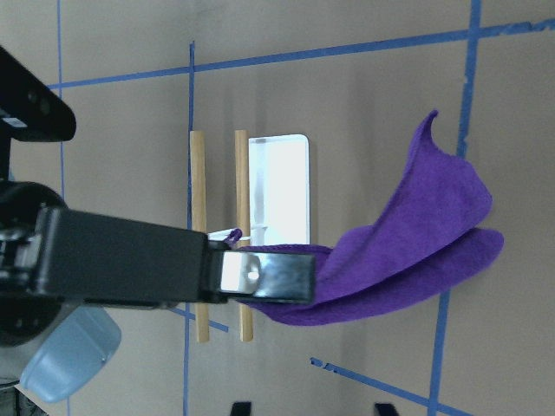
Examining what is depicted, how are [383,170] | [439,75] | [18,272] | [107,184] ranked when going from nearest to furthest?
[18,272] < [439,75] < [383,170] < [107,184]

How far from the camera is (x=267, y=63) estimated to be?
1.792 ft

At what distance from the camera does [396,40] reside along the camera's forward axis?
0.444 meters

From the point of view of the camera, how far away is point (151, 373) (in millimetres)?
753

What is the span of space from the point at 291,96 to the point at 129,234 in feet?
1.474

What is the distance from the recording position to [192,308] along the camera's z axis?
675mm

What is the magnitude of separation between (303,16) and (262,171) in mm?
206

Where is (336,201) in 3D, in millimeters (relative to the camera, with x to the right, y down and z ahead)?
(73, -7, 503)

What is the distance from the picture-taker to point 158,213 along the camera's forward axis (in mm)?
705

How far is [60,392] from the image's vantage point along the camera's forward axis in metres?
0.229

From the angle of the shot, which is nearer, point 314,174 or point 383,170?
point 383,170

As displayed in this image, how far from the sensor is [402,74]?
1.455 ft

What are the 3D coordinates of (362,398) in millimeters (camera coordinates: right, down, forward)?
(105, 241, 504)

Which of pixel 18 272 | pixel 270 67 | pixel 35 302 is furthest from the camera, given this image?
pixel 270 67

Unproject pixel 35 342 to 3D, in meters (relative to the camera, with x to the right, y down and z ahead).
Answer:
(-0.136, 0.076, 0.223)

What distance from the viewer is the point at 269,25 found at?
53.9cm

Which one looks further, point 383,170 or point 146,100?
point 146,100

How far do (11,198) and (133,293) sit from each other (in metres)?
0.055

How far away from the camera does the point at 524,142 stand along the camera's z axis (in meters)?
0.383

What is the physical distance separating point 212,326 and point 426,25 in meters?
0.519

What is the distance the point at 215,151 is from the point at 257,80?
127 mm

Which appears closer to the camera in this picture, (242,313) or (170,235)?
(170,235)

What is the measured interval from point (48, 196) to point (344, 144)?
391 millimetres
